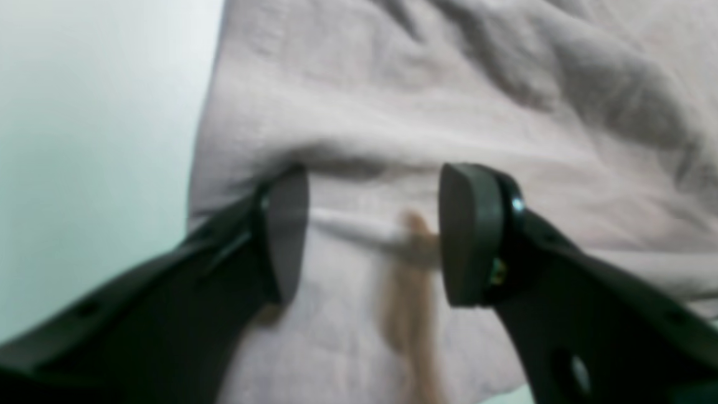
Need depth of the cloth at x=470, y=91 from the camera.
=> 144 mm.
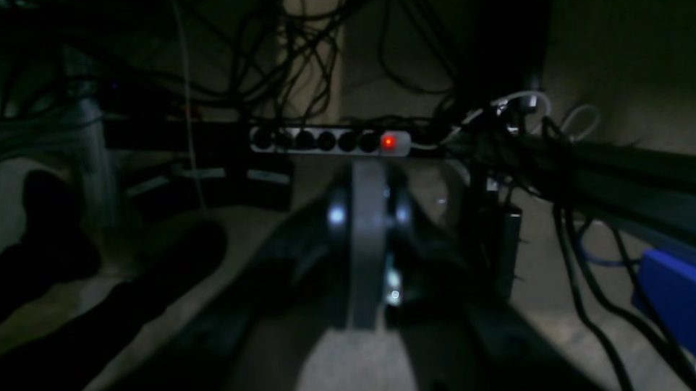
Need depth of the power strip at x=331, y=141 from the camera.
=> 770 mm.
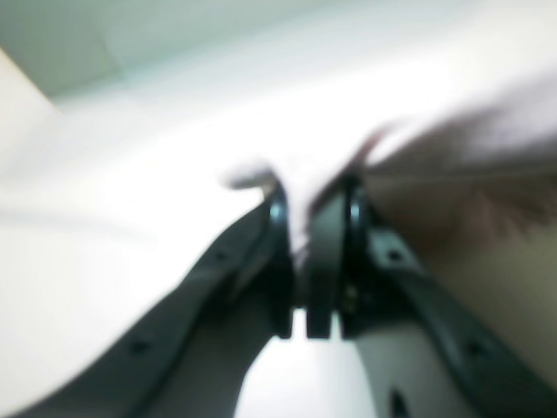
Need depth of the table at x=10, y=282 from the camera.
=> 450 mm.
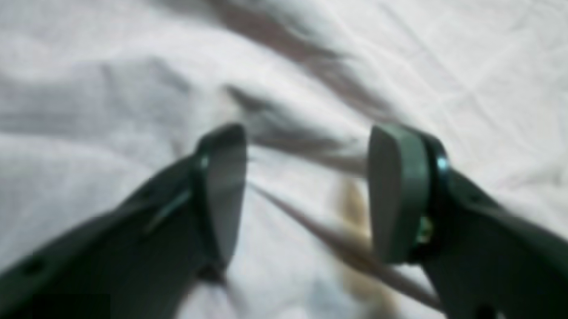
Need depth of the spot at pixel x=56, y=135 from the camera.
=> 103 mm.
